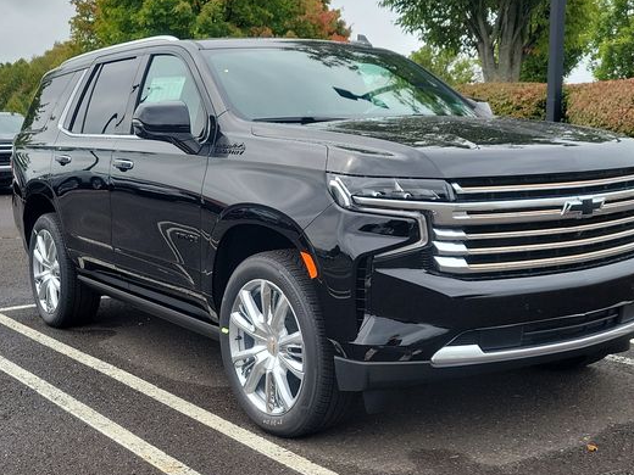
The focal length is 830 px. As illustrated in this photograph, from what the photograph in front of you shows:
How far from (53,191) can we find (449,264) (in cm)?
349

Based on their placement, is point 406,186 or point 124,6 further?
point 124,6

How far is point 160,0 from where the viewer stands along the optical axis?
32.0m

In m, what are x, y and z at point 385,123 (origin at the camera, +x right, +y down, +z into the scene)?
(0.33, -0.55, 4.03)

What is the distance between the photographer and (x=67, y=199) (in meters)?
5.61

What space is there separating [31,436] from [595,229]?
2.75 meters

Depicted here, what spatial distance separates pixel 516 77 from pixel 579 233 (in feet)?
60.0

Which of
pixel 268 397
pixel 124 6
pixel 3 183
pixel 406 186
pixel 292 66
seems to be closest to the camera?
pixel 406 186

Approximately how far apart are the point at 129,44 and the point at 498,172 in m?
2.96

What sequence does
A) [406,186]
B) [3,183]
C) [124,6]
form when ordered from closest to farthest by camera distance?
1. [406,186]
2. [3,183]
3. [124,6]

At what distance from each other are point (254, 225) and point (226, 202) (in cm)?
18

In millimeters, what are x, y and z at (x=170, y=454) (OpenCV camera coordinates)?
(-640, 948, 3684)

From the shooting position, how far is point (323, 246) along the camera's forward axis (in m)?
3.40

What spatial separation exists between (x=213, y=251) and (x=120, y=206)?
1083 mm

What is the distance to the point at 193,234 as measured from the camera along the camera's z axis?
4.22 metres

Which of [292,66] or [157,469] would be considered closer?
[157,469]

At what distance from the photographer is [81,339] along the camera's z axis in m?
5.80

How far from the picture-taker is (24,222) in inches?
256

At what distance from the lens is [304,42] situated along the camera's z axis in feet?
16.9

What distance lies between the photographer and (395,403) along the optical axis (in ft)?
12.8

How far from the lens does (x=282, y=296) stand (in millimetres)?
3695

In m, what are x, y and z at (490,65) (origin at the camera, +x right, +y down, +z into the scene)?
(4.48, -4.45, 21.30)

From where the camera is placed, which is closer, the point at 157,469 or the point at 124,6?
the point at 157,469
